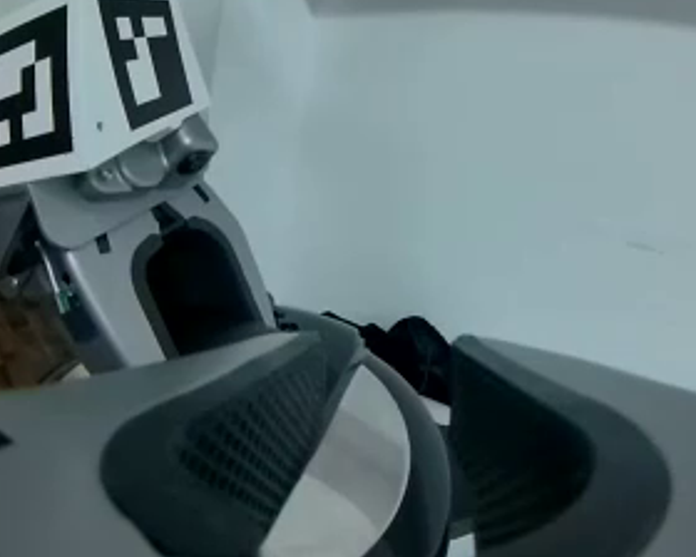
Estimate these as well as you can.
[request] Along the viewing direction, how far away is the lid seen at (336, 483)? In meters, please.
[reply] 0.185
[request] Can you measure the spot at (212, 53) to the spot at (359, 197)? In meters, please.
[reply] 0.318
[request] Let me know how far beyond the spot at (570, 48) the spot at (224, 95) sits along the viewing direction. In meters, please.
[reply] 0.140
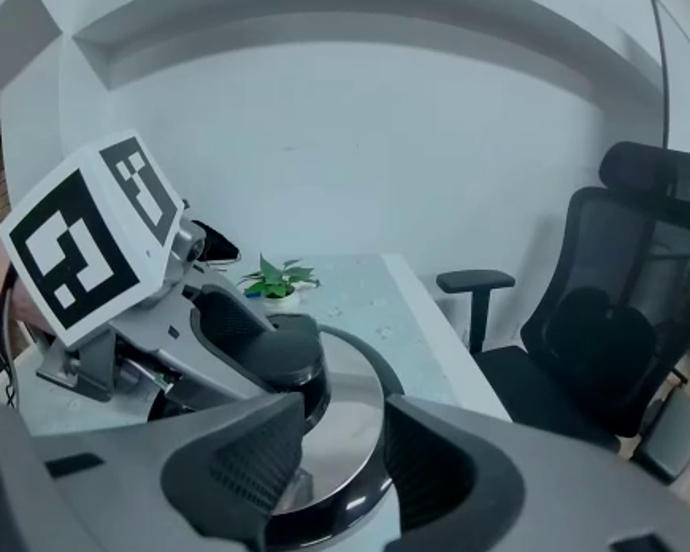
[request] Along the viewing direction, how far away is the knob seen at (264, 345)? In meters, please.
[reply] 0.182
[request] Can you measure the knob seen at (264, 345) to the spot at (257, 207)? In meters, please.
[reply] 0.545
